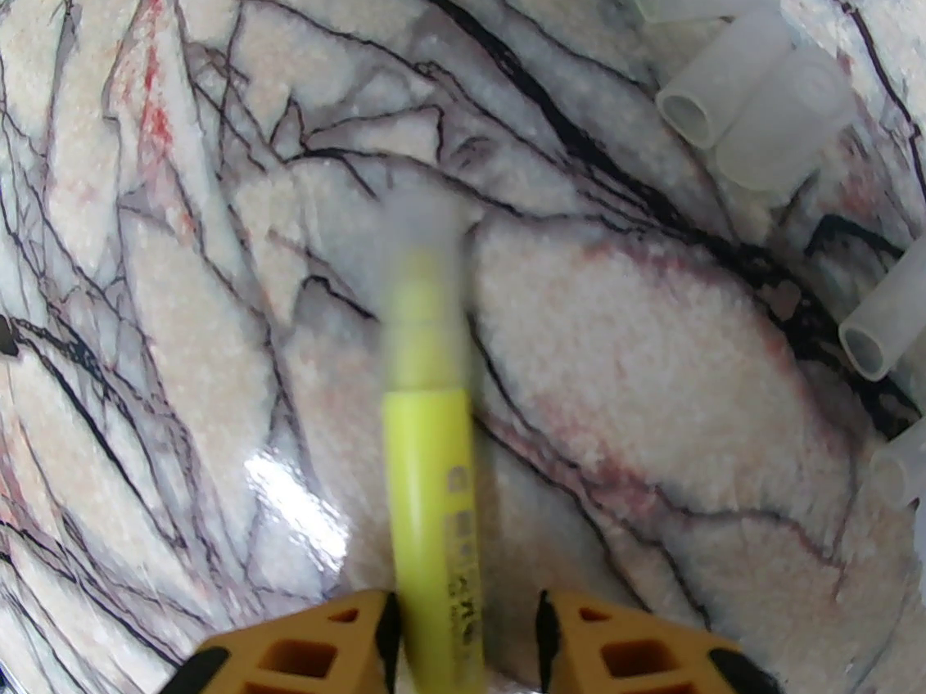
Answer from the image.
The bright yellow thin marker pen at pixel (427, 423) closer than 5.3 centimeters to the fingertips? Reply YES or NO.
YES
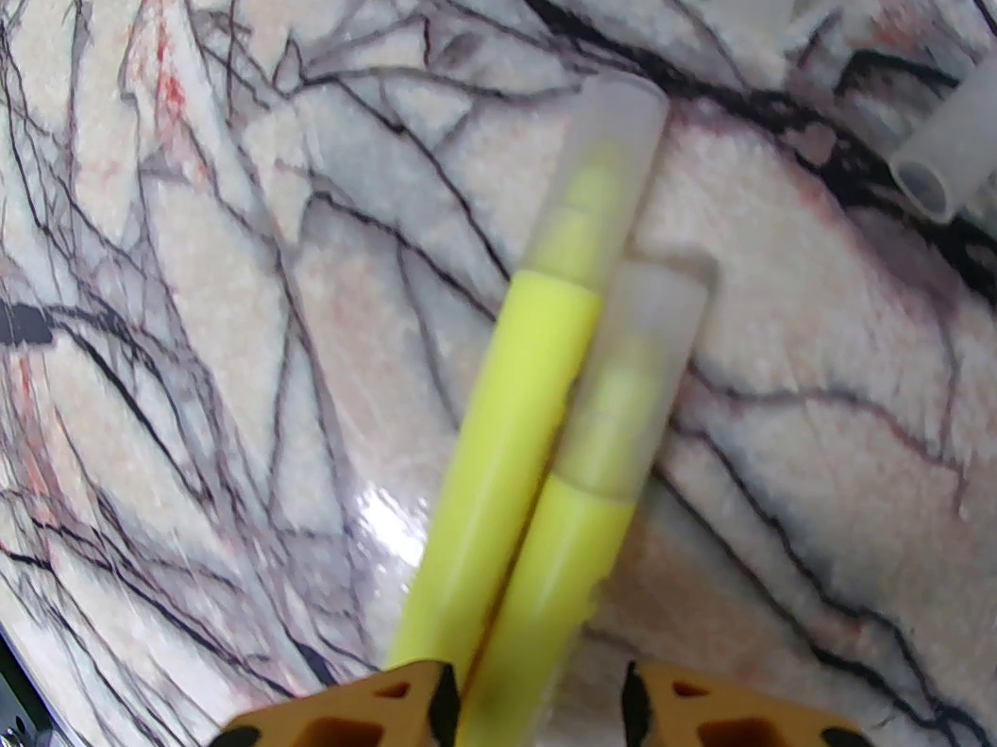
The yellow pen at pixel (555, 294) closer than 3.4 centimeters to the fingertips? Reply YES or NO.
NO
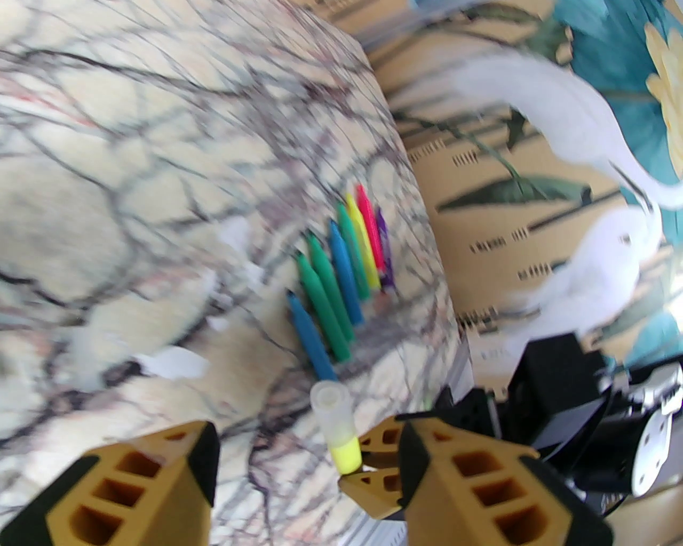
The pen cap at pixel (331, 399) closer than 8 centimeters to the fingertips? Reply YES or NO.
YES
